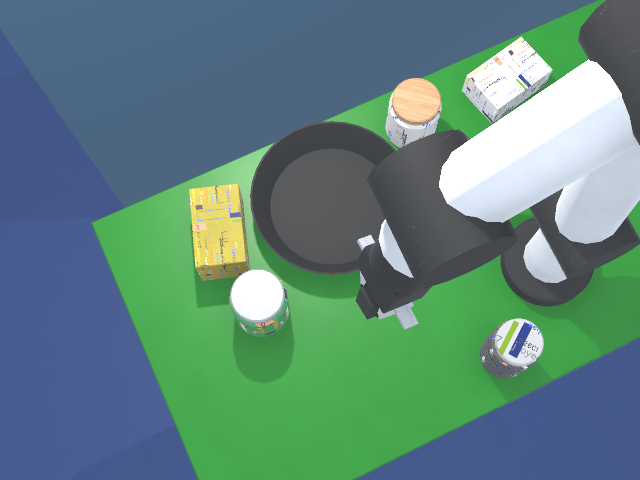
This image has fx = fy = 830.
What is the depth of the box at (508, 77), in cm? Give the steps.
Real size: about 12.1 cm
Endpoints: (473, 103), (539, 56)
Size in pixels = sqrt((539 - 473)^2 + (103 - 56)^2) = 81 px
Distance = focal length * real size / size in pixels = 830 * 12.1 / 81 = 124.0 cm
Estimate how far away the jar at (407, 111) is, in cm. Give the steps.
Real size: about 7.4 cm
Endpoints: (388, 108), (438, 118)
Size in pixels = sqrt((438 - 388)^2 + (118 - 108)^2) = 51 px
Distance = focal length * real size / size in pixels = 830 * 7.4 / 51 = 120.4 cm
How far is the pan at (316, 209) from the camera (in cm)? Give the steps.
Real size: about 23.4 cm
Endpoints: (307, 270), (330, 121)
Size in pixels = sqrt((330 - 307)^2 + (270 - 121)^2) = 151 px
Distance = focal length * real size / size in pixels = 830 * 23.4 / 151 = 128.6 cm
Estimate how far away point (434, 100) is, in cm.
120.4
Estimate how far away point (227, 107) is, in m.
1.90
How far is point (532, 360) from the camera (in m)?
1.08
